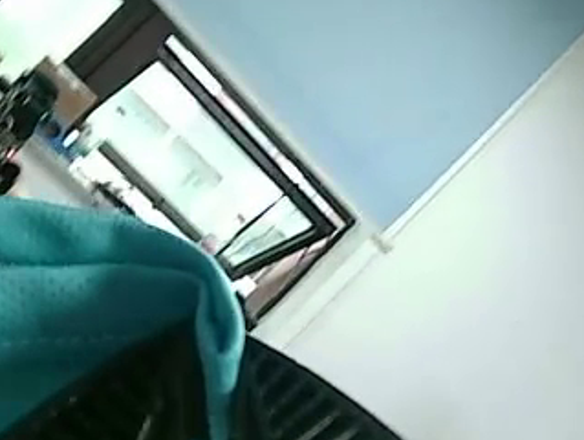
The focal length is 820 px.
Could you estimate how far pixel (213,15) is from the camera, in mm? Pixel (213,15) sits about 2564 mm away.
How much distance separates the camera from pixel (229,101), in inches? Looks like 104.8 in.
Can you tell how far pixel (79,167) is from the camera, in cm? Looks like 263.3 cm.
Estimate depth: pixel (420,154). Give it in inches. Roughly 111.6 in from the viewpoint.
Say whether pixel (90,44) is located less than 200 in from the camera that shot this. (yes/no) yes
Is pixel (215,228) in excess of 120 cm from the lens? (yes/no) yes
